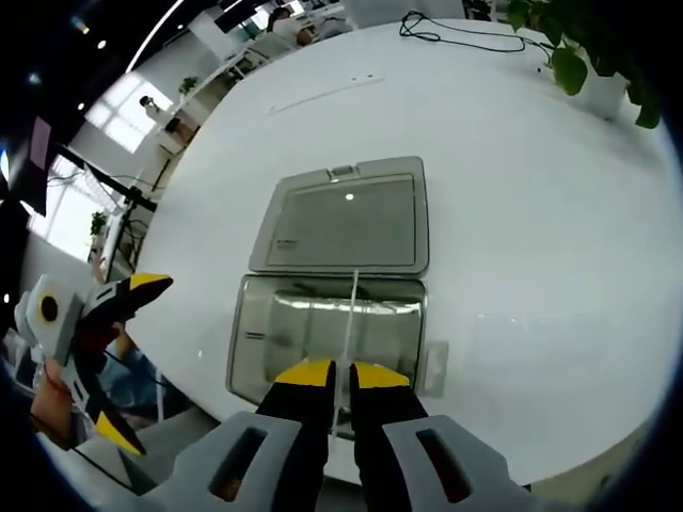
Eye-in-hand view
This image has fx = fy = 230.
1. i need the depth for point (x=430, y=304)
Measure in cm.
17.2 cm
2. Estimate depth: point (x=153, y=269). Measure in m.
0.414 m
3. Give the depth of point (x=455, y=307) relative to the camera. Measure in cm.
16.2 cm
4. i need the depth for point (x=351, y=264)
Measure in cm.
17.8 cm
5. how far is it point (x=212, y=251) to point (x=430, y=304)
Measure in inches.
12.2 in
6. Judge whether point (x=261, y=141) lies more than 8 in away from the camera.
yes
